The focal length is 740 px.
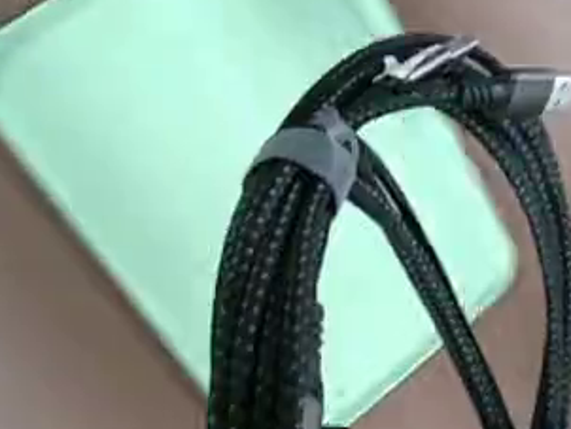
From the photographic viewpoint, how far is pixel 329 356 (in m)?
0.569

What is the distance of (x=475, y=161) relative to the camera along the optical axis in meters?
0.591

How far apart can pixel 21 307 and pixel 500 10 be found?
16.46 inches

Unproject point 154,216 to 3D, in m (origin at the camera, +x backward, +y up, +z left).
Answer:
(-0.508, -0.001, 0.090)

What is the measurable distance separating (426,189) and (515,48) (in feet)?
0.448

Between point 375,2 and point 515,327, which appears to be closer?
point 375,2

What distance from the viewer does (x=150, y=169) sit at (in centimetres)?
50.2

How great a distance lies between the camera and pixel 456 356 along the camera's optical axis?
0.656ft

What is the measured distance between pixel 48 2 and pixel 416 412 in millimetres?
422

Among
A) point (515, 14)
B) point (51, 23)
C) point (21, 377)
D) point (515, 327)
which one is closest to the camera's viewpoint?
point (51, 23)

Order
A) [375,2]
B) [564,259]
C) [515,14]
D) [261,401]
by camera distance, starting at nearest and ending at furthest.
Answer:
[261,401]
[564,259]
[375,2]
[515,14]

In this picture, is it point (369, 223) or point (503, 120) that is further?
point (369, 223)

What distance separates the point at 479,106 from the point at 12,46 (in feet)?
1.187

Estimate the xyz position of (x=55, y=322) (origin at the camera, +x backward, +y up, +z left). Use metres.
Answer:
(-0.500, -0.073, 0.155)

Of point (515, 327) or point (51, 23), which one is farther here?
point (515, 327)

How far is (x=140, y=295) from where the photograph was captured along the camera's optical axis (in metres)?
0.515

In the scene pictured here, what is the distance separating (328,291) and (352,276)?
23 millimetres

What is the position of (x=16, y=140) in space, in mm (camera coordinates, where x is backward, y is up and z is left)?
(-472, 47, 170)

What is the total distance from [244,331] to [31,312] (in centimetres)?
38.5

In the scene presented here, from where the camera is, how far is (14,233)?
482 mm

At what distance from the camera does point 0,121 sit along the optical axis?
46.7 centimetres

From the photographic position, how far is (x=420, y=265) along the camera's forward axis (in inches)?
7.68

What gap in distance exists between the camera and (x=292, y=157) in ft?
0.506
